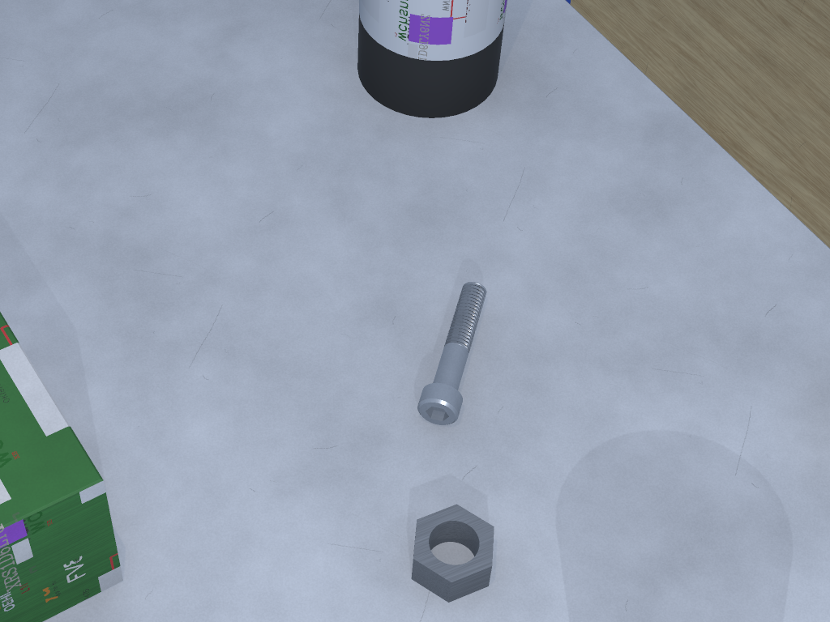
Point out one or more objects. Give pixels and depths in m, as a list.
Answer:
- nut (459, 532): 0.645 m

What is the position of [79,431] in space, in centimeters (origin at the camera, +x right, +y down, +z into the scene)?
(-14.7, 5.3, 67.8)

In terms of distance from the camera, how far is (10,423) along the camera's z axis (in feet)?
1.923

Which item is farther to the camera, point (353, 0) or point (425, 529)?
point (353, 0)

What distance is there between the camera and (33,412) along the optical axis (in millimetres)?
590

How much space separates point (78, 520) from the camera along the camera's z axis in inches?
22.92

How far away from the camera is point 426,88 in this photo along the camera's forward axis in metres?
0.796

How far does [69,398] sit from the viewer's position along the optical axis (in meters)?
0.688

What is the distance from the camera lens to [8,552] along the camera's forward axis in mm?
571

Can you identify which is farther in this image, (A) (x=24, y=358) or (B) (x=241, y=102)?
(B) (x=241, y=102)

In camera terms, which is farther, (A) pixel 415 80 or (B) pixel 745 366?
(A) pixel 415 80

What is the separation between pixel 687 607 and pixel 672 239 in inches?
8.04

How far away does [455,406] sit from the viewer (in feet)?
2.224

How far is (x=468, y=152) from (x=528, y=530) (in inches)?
8.86

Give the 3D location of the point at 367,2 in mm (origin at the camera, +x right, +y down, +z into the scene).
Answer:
(-24, -155, 778)

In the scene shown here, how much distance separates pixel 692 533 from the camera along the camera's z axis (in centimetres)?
66.0

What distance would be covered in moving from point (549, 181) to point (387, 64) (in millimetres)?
102

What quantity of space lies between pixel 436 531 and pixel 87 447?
0.518 feet
